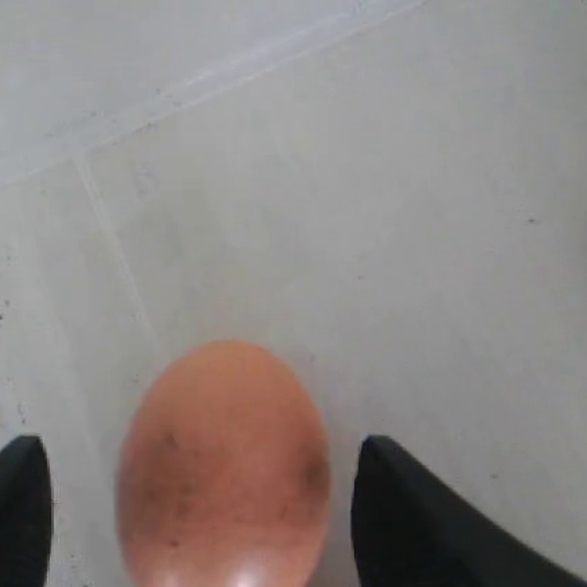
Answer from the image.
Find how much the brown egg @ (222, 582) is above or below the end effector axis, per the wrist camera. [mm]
down 12 millimeters
